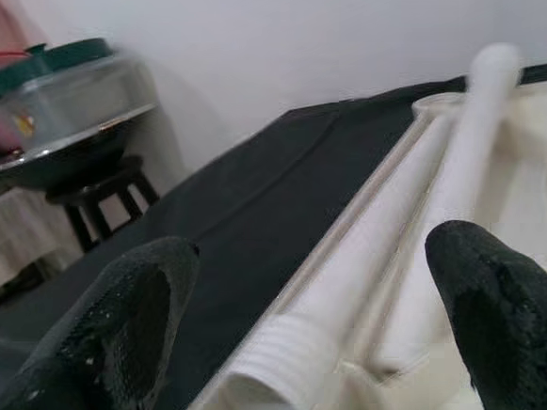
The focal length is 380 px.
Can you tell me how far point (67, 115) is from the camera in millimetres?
825

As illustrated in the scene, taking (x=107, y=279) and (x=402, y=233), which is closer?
(x=107, y=279)

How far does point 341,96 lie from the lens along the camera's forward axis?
74.8 cm

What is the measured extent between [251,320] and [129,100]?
0.80 metres

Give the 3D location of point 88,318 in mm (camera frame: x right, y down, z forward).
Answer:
(-30, 19, 63)

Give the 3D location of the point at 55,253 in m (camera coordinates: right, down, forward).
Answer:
(-0.596, 0.132, 1.051)

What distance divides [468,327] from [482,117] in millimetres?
272

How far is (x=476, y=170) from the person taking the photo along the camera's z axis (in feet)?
0.82

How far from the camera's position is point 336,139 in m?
0.51

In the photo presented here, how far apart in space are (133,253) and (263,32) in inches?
30.59

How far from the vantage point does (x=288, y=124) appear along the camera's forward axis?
0.70m

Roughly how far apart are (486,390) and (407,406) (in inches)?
2.71

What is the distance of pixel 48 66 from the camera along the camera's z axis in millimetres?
804

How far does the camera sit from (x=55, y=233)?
3.435ft

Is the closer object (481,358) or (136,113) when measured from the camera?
(481,358)

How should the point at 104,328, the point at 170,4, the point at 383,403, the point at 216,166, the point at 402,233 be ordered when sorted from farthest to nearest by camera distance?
the point at 170,4
the point at 216,166
the point at 402,233
the point at 383,403
the point at 104,328

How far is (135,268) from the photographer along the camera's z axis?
7.5 centimetres
